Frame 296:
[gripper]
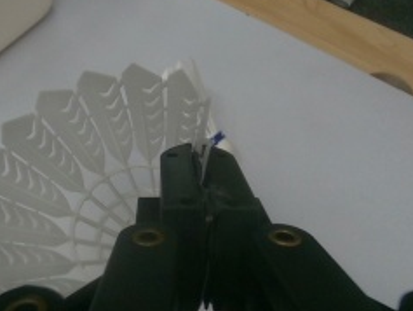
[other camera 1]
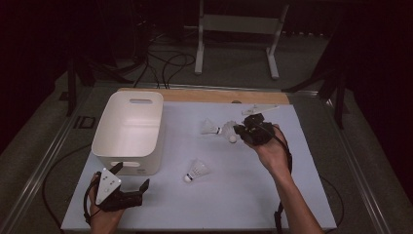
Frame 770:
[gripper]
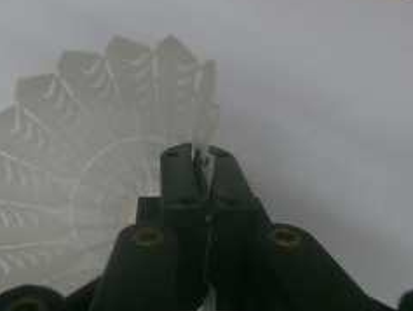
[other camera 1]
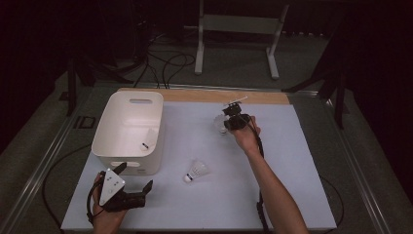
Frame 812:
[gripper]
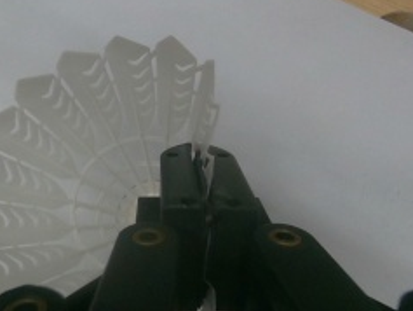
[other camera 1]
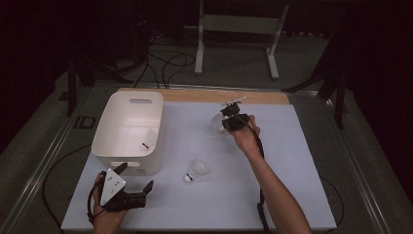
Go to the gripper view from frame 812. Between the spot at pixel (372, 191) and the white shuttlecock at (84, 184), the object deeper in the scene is the spot at pixel (372, 191).
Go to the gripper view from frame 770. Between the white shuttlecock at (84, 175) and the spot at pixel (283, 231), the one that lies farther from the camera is the white shuttlecock at (84, 175).
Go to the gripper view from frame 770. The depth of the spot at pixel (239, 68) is 18.6 cm.
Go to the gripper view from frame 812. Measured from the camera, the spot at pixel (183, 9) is 22.0 cm away.
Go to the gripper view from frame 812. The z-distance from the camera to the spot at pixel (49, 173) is 15.7 cm.
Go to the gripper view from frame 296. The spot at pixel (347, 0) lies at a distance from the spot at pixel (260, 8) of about 110.3 cm.
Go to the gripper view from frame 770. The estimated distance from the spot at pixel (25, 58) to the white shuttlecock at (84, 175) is 6.6 cm.
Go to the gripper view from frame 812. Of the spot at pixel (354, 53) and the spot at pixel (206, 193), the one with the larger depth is the spot at pixel (354, 53).
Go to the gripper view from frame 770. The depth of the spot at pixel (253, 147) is 17.4 cm.
